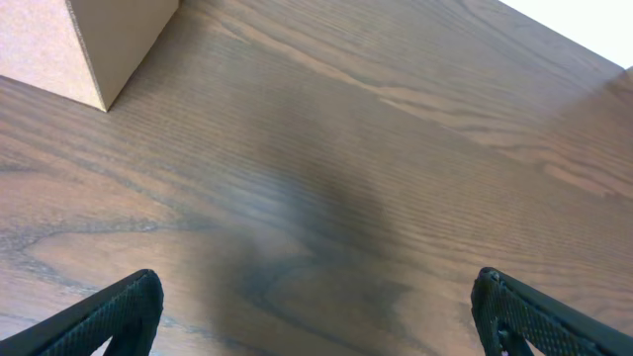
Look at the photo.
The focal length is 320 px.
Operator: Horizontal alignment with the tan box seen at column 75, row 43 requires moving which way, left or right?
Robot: Left
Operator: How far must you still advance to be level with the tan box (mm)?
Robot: 119 millimeters
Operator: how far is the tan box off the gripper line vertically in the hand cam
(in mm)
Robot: Up by 65 millimeters
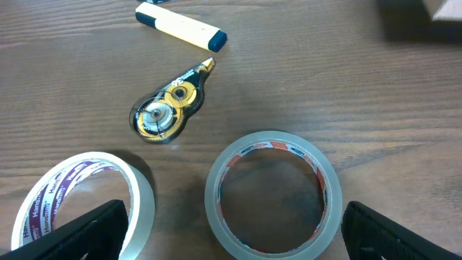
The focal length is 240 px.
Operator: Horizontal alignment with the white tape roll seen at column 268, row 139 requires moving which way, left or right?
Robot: Right
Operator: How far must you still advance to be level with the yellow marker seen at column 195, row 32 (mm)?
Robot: 192 millimeters
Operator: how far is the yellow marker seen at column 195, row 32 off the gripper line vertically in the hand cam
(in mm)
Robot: Up by 57 millimeters
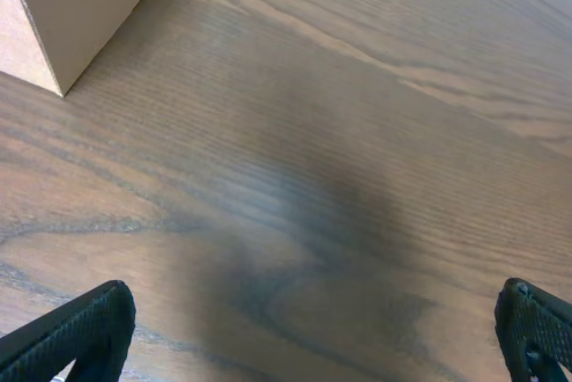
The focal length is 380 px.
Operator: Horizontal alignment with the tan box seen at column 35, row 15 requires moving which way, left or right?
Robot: Left
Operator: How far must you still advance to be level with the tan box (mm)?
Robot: 121 millimeters
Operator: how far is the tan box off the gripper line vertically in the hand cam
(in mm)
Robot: Up by 65 millimeters
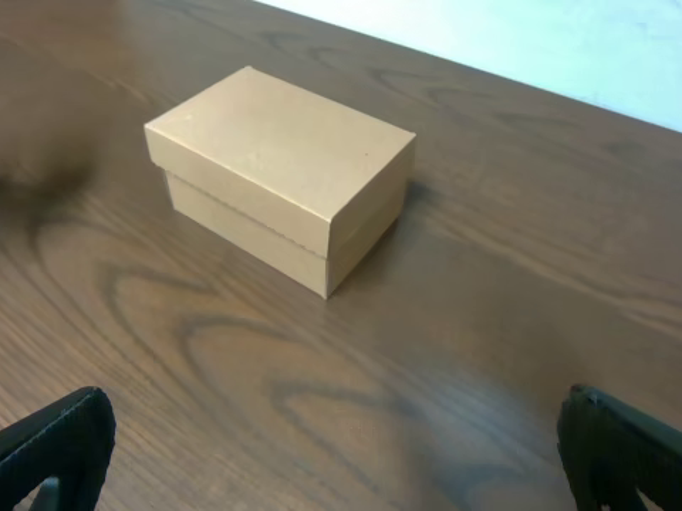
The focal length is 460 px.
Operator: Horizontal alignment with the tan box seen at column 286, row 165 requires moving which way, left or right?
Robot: Left
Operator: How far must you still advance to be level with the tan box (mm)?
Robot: 290 millimeters
